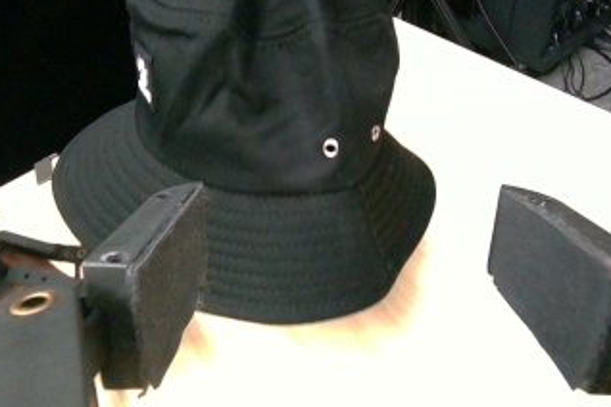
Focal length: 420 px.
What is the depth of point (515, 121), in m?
0.439
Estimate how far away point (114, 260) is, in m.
0.065
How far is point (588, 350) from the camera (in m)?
0.070
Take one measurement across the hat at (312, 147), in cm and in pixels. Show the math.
True size ≈ 20.6 cm
Opposite edges: (138, 76), (433, 197)
Size in the image = √((433 - 138)² + (197 - 76)²) = 319 px
